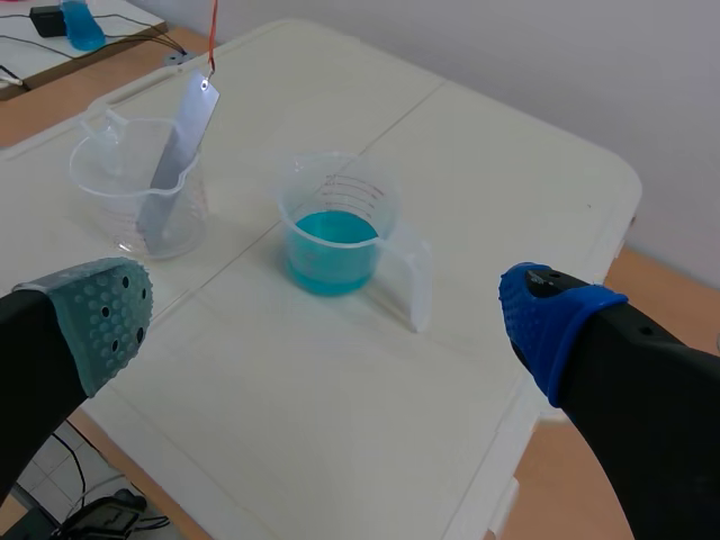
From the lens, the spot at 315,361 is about 33.3 centimeters away.
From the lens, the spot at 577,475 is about 46.3 centimeters away.
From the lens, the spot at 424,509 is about 28.0 centimeters away.
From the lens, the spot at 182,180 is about 30.9 centimeters away.
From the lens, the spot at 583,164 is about 50.0 centimeters away.
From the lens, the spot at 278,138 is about 48.2 centimeters away.
